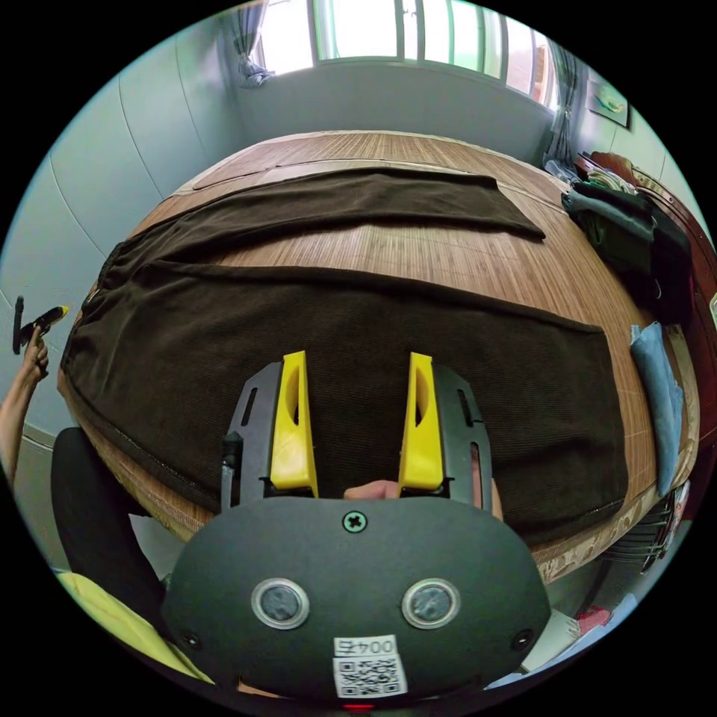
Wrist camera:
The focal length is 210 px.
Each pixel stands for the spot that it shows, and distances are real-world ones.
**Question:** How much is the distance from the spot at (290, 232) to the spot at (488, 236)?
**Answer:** Estimated: 35.7 cm.

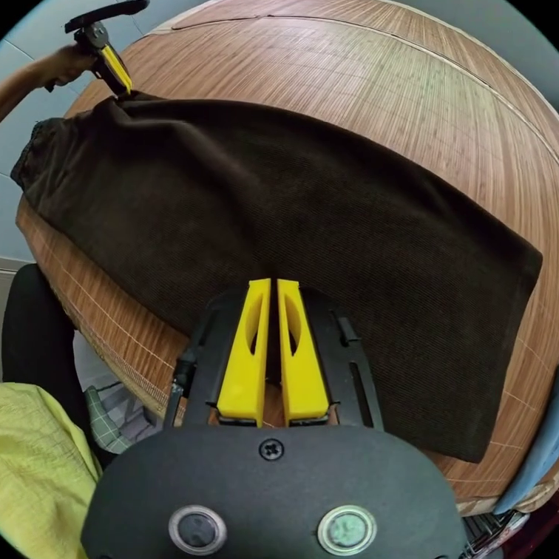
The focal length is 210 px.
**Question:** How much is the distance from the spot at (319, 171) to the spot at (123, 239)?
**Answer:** Estimated: 25.7 cm.

